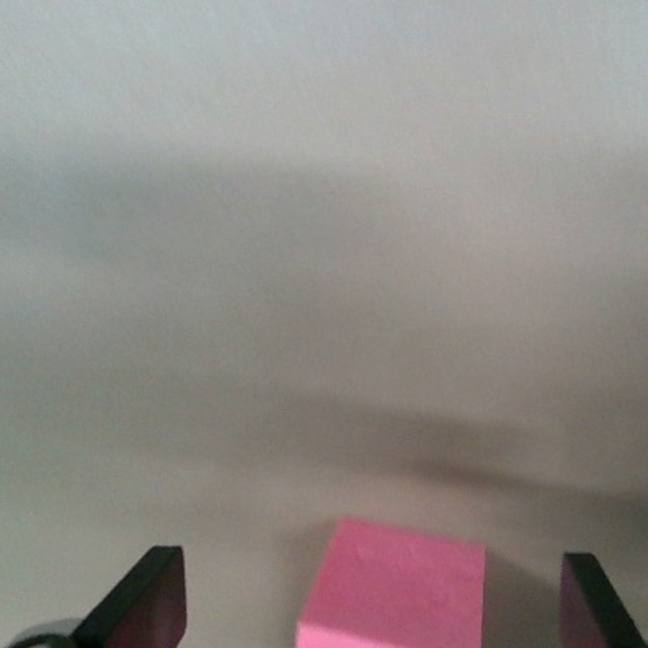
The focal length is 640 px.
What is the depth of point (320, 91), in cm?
20.3
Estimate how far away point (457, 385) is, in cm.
22.9
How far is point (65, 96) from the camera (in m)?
0.215
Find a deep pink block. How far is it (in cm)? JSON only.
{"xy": [385, 635], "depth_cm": 20.6}
